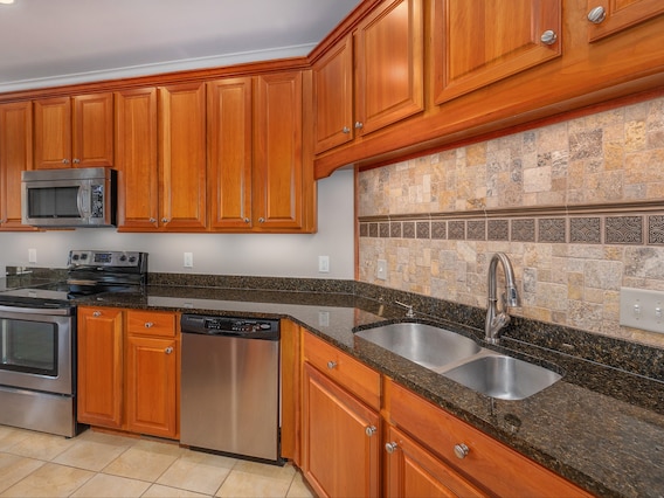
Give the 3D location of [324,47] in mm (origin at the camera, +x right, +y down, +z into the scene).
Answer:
(-40, -1136, 1991)

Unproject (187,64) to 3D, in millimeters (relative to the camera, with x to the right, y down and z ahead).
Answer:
(-1102, -1411, 2752)

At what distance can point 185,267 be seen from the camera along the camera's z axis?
278 centimetres

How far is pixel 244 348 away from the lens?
1931 mm

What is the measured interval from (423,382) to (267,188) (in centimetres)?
168

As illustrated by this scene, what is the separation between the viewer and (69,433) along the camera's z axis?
2.31m

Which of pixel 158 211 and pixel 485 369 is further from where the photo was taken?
pixel 158 211

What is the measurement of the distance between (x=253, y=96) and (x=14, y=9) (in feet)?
4.54

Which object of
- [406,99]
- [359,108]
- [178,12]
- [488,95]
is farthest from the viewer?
[178,12]

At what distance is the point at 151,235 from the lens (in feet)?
9.33

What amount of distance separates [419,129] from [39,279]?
335 cm

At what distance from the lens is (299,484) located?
184cm

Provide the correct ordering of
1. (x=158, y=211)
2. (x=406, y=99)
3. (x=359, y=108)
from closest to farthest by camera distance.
(x=406, y=99), (x=359, y=108), (x=158, y=211)

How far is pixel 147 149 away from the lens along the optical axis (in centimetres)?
250

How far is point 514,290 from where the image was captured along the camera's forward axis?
117 cm

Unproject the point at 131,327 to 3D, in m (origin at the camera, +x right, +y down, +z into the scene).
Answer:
(-1.21, 0.48, 2.19)

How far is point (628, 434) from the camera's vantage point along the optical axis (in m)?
0.69

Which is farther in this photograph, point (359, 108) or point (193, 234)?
point (193, 234)

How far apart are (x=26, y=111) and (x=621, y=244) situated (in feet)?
12.3

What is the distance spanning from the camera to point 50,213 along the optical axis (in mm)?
2631

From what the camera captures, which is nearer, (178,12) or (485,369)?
(485,369)

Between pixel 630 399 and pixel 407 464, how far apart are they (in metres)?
0.62

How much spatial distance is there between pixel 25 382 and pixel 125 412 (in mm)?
737
